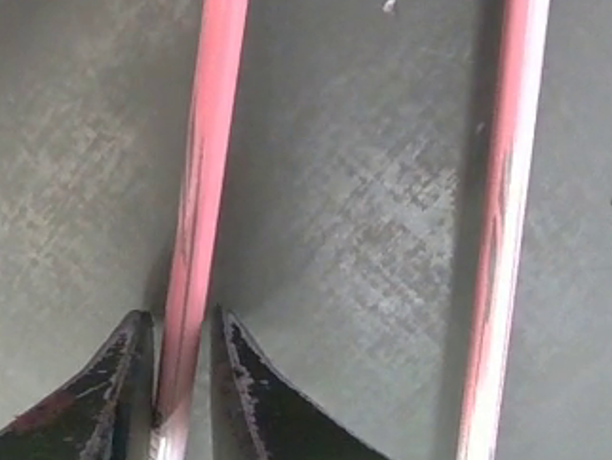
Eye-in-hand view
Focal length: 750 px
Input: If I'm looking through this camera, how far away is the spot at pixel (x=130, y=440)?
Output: I'd say 98 mm.
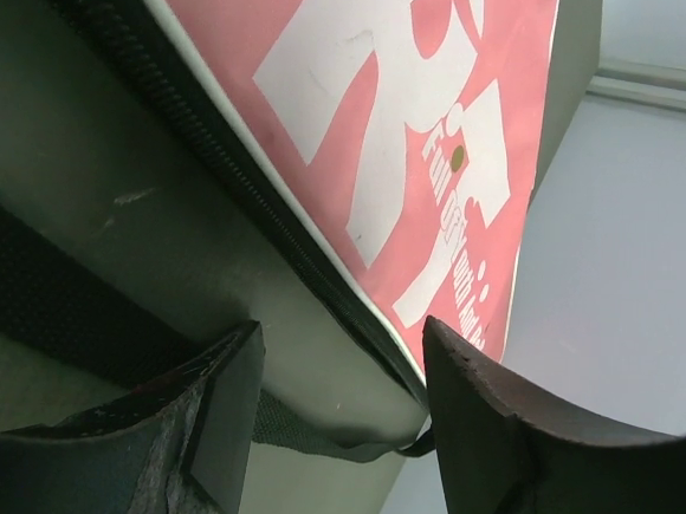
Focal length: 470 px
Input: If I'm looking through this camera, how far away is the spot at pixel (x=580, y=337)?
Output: I'd say 394 mm.
